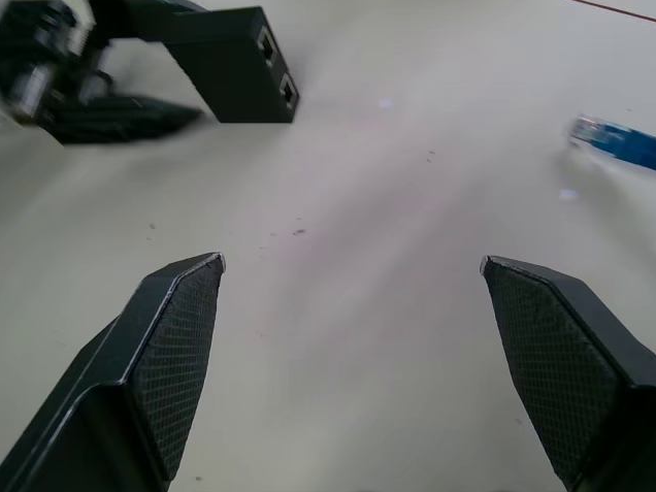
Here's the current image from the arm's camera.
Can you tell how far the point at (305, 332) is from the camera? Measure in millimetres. About 158 millimetres from the camera.
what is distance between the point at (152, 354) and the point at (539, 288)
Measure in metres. Approximately 0.070 metres.
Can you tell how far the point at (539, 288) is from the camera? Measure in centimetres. It's roughly 7.8 centimetres from the lens.
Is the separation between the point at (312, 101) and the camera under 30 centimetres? Yes.
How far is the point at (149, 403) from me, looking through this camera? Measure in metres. The depth is 0.060 metres.
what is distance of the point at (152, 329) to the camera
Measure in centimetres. Approximately 6.3 centimetres.
